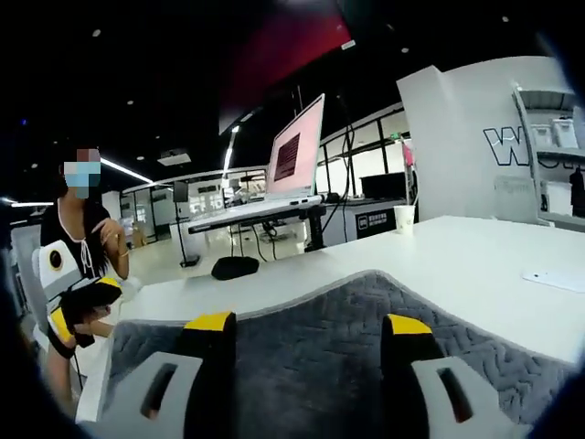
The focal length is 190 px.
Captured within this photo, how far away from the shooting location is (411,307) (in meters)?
0.172

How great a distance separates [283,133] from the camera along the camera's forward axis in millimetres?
571

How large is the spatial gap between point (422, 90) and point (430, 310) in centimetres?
282.9

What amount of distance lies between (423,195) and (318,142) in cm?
235.3

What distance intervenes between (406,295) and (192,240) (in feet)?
12.695

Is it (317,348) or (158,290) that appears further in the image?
(158,290)

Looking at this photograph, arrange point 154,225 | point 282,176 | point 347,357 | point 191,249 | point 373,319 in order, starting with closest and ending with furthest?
point 347,357, point 373,319, point 282,176, point 191,249, point 154,225

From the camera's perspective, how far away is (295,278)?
12.80 inches

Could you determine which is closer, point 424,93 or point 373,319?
point 373,319

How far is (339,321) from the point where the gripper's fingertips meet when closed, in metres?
0.071

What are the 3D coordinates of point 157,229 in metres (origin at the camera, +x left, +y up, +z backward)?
(4.759, -0.004, -4.951)

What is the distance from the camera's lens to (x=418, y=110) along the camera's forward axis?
1.859 meters

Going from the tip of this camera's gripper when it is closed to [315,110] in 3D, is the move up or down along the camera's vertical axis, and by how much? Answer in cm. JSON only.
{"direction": "up", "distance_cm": 32.7}

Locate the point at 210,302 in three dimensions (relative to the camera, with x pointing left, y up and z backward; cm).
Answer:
(14.1, -11.1, -25.2)

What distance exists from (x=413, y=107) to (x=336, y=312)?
9.238 feet

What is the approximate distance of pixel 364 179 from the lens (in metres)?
3.684

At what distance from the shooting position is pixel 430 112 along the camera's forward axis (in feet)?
5.666

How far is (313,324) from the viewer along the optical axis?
182 millimetres

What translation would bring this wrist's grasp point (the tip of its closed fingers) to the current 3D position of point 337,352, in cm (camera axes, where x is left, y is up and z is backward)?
(-1.8, -5.3, -1.4)

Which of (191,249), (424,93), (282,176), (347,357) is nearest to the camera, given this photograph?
(347,357)

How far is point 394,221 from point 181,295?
8.124ft

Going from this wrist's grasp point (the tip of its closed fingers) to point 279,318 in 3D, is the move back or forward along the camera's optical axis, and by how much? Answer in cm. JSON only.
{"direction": "forward", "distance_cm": 6.7}

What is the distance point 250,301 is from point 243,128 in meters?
4.265

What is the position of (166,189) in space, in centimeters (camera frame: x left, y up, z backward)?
(443.6, 126.8, -499.0)

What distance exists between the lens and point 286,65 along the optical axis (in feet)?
1.082

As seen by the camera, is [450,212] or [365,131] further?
[365,131]

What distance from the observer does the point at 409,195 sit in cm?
224.9
